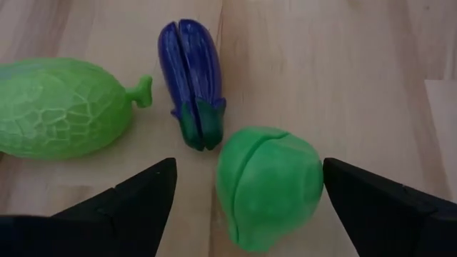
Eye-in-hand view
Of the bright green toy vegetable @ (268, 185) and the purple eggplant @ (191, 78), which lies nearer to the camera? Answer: the bright green toy vegetable
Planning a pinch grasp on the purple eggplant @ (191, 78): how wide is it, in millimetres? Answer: approximately 29 mm
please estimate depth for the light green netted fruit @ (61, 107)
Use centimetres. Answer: approximately 10.2 cm
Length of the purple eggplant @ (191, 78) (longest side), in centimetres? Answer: approximately 7.2 cm
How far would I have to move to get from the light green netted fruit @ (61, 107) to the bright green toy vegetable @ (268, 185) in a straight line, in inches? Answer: approximately 3.8 in
